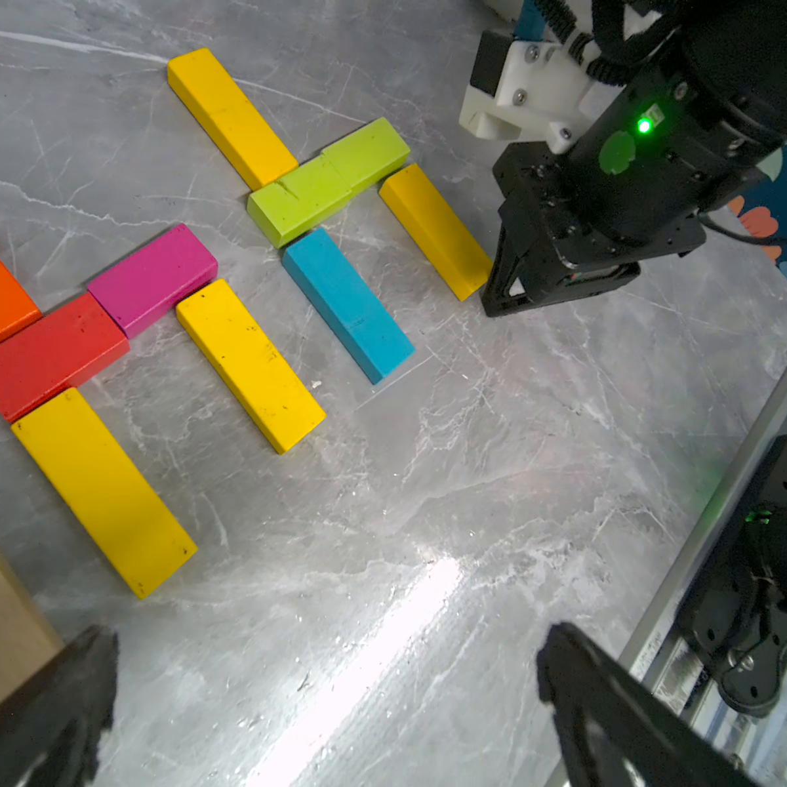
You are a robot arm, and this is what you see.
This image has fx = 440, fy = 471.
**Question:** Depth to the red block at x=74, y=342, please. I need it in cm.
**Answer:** I'd estimate 20.5 centimetres.

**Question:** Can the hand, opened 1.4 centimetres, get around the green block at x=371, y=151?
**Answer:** No.

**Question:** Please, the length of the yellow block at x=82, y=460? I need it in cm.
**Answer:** It's 9.0 centimetres long.

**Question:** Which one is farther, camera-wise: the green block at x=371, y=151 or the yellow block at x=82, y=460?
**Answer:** The green block is the more distant one.

